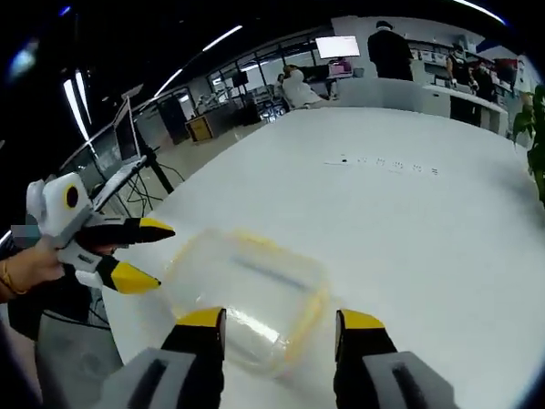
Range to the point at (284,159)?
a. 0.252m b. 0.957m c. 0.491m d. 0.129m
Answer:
c. 0.491m
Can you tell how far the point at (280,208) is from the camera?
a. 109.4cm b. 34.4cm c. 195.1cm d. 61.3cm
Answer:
b. 34.4cm
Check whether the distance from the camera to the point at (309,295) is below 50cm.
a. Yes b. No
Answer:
a. Yes
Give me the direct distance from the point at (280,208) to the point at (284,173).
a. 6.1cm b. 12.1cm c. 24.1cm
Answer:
b. 12.1cm
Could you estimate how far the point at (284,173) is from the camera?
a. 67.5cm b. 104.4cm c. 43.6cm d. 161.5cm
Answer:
c. 43.6cm
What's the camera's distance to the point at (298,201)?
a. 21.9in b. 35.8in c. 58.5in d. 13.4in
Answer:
d. 13.4in
